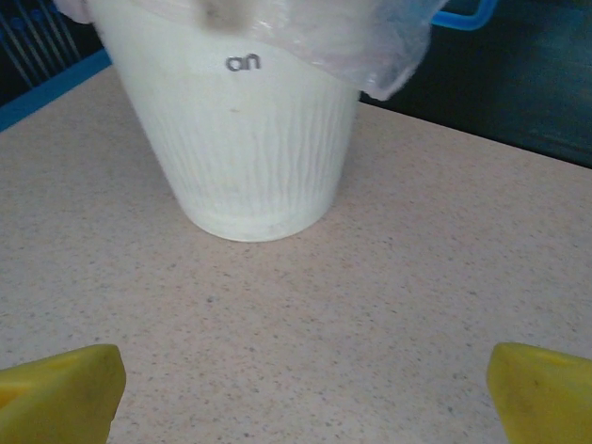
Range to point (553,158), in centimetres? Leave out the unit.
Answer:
54.0
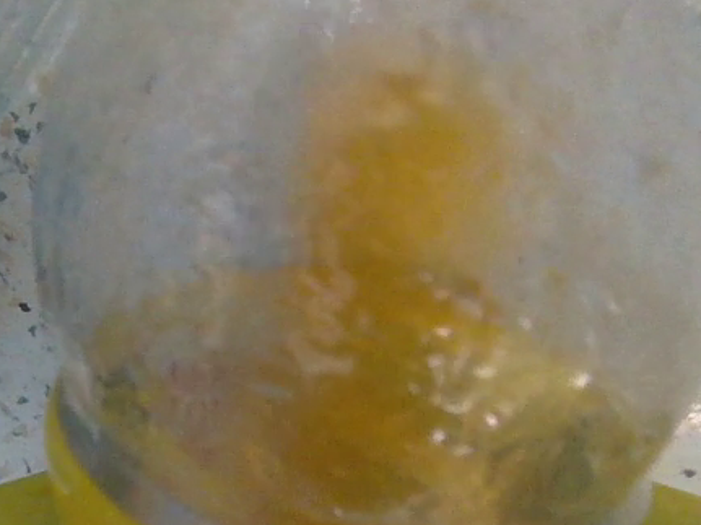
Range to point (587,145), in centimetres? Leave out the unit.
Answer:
8.8
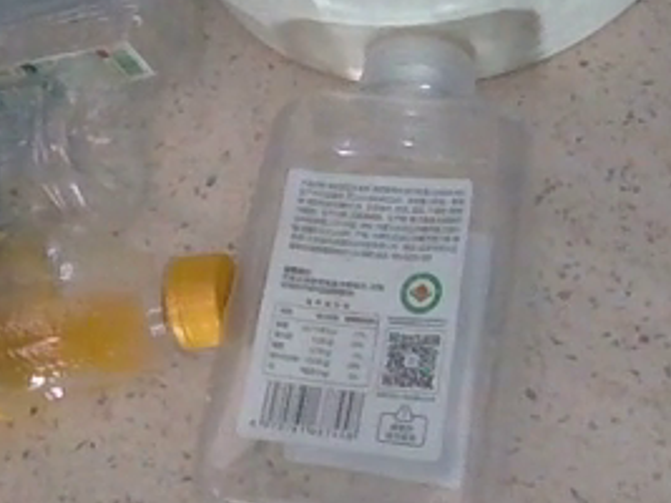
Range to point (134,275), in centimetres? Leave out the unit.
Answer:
36.0
